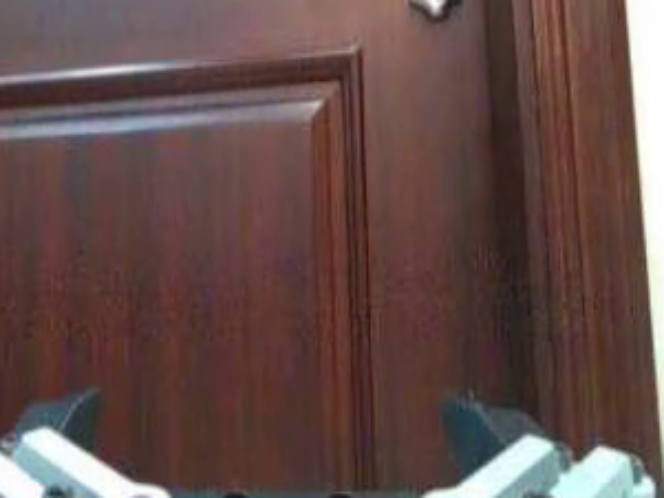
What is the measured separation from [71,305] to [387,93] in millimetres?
343

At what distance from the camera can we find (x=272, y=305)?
0.682m

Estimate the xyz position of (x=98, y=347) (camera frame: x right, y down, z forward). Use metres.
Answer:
(-0.229, 0.072, 0.686)

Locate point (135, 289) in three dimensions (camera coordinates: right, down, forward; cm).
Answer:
(-19.2, 3.0, 68.7)

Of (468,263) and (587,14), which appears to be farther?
(468,263)

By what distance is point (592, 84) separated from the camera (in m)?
0.567

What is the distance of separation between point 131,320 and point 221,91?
0.189m

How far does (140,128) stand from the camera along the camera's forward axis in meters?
0.692

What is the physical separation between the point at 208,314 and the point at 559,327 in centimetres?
30.8

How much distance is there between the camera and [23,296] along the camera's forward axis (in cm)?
68.9

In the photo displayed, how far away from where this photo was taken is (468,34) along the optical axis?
2.238 ft

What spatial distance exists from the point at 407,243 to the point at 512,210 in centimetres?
9.9

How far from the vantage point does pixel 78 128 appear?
2.274 ft

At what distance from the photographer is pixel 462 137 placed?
26.75 inches

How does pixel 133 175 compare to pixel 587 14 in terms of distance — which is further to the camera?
pixel 133 175

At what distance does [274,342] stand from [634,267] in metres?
0.304

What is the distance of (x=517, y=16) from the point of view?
24.05 inches

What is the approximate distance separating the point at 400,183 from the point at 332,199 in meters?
0.064

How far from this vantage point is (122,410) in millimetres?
683

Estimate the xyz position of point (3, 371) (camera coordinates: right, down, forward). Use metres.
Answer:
(-0.328, 0.092, 0.687)

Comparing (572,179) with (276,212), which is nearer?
(572,179)
